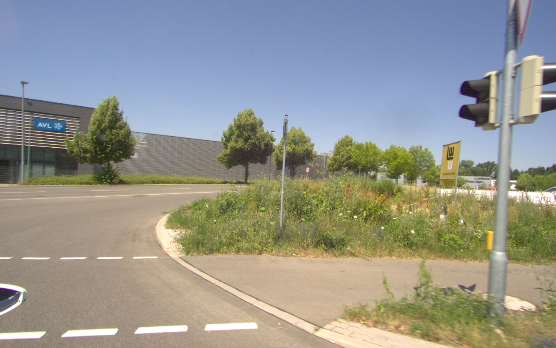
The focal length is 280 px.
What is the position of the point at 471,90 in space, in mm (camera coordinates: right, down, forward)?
(2272, -999, 3353)

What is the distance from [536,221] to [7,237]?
15139mm

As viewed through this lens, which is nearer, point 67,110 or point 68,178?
point 68,178

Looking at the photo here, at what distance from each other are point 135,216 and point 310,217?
771cm

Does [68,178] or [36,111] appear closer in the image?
[68,178]

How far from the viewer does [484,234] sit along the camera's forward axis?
25.8ft

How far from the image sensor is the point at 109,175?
27361 millimetres

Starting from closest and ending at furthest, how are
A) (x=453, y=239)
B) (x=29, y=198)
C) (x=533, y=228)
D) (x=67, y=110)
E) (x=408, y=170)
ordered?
1. (x=453, y=239)
2. (x=533, y=228)
3. (x=29, y=198)
4. (x=67, y=110)
5. (x=408, y=170)

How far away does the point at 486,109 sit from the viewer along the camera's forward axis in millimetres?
3188

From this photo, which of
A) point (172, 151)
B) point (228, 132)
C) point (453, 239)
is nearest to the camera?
point (453, 239)

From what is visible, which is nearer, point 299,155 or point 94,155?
point 94,155

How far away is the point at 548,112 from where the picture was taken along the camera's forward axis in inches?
111

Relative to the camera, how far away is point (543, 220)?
8.70 m

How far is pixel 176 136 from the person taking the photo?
50953mm

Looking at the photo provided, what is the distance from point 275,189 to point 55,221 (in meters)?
8.71

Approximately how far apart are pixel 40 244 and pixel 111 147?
26876mm

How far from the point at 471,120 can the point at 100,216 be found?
1304cm

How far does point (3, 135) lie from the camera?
128ft

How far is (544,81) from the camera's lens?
8.86 feet

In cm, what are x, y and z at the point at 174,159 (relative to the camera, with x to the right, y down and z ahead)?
(-1857, -341, 5091)

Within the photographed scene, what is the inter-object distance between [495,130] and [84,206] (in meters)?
16.7

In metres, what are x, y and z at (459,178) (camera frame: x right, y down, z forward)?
(6.08, -0.03, 9.53)

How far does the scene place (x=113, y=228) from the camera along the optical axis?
30.5 feet
